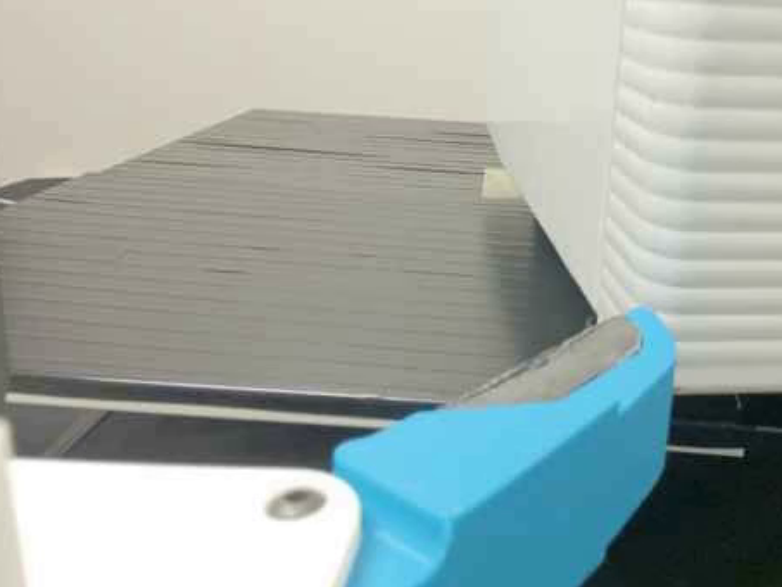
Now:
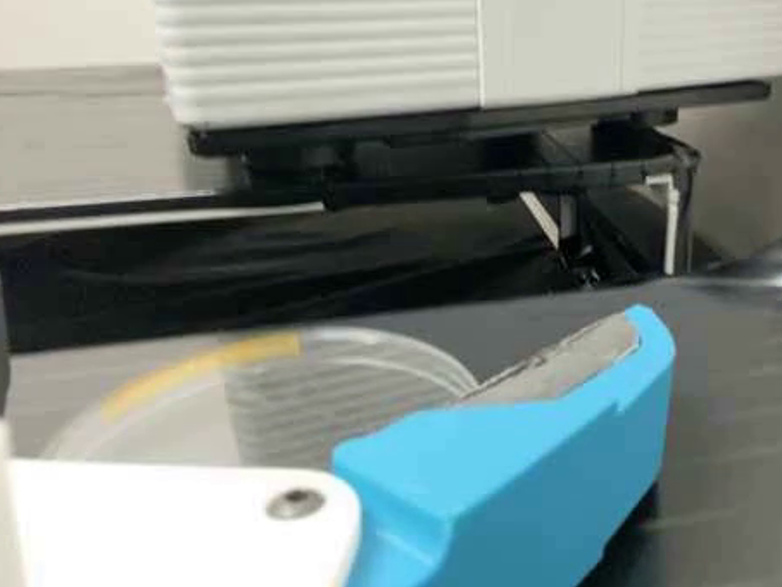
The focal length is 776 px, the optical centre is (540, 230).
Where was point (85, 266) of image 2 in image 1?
hidden
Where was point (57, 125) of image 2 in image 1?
[369, 219]
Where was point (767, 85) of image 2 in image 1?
out of view
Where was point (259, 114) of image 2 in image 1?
[752, 382]
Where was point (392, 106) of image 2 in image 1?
out of view
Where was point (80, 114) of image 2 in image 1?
[387, 203]
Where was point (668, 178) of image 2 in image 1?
out of view
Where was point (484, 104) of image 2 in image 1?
out of view
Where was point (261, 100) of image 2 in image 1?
[760, 363]
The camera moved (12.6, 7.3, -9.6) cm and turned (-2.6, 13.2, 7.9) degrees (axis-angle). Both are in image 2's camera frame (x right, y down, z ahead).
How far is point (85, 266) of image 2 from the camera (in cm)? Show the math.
In image 1: hidden, so can't triangulate
Depth ≈ 75.6 cm
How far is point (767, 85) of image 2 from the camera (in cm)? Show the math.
In image 1: out of view, so can't triangulate
Depth ≈ 44.0 cm
